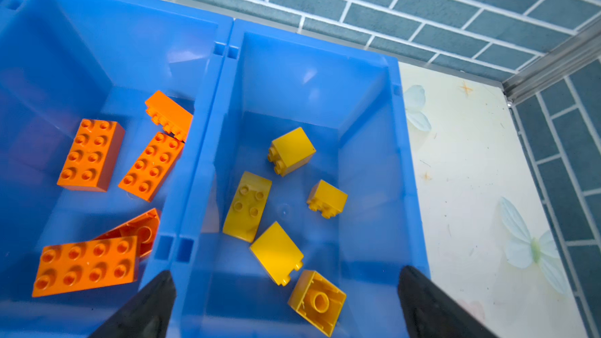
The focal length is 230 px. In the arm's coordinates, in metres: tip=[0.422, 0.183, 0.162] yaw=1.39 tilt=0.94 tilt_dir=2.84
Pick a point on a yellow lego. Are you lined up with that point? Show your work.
Yellow lego: pixel (279, 256)
Where the gripper would land if lowered straight down: (256, 272)
Gap right in the image: about 0.017 m
Gap up in the image: about 0.012 m
Image right, in the arm's axes = (cos(yaw), sin(yaw)) = (cos(1.39), sin(1.39)) = (0.180, 0.984)
Image up, in the arm's axes = (-sin(yaw), cos(yaw)) = (-0.984, 0.180)
Move = gap right * image right + gap up * image up = 0.017 * (0.180, 0.984) + 0.012 * (-0.984, 0.180) = (-0.009, 0.019) m
New position = tip + move = (0.422, 0.183) + (-0.009, 0.019) = (0.413, 0.202) m
Length of the move = sqrt((-0.009)^2 + 0.019^2) = 0.021 m
Lined up (within 0.02 m)? 0.021 >= 0.02, so no
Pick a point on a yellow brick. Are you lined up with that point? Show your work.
Yellow brick: pixel (250, 199)
Where the gripper would land if lowered straight down: (256, 272)
Gap right in the image: about -0.011 m
Gap up in the image: about 0.060 m
Image right, in the arm's axes = (cos(yaw), sin(yaw)) = (cos(1.39), sin(1.39)) = (0.180, 0.984)
Image up, in the arm's axes = (-sin(yaw), cos(yaw)) = (-0.984, 0.180)
Move = gap right * image right + gap up * image up = -0.011 * (0.180, 0.984) + 0.060 * (-0.984, 0.180) = (-0.061, 0.000) m
New position = tip + move = (0.422, 0.183) + (-0.061, 0.000) = (0.361, 0.183) m
Length of the move = sqrt((-0.061)^2 + 0.000^2) = 0.061 m
Lined up (within 0.02 m)? 0.061 >= 0.02, so no
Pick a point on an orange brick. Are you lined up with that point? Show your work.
Orange brick: pixel (90, 163)
Where the gripper would land if lowered straight down: (256, 272)
Gap right in the image: about -0.160 m
Gap up in the image: about 0.082 m
Image right, in the arm's axes = (cos(yaw), sin(yaw)) = (cos(1.39), sin(1.39)) = (0.180, 0.984)
Image up, in the arm's axes = (-sin(yaw), cos(yaw)) = (-0.984, 0.180)
Move = gap right * image right + gap up * image up = -0.160 * (0.180, 0.984) + 0.082 * (-0.984, 0.180) = (-0.109, -0.143) m
New position = tip + move = (0.422, 0.183) + (-0.109, -0.143) = (0.313, 0.040) m
Length of the move = sqrt((-0.109)^2 + (-0.143)^2) = 0.180 m
Lined up (within 0.02 m)? 0.180 >= 0.02, so no
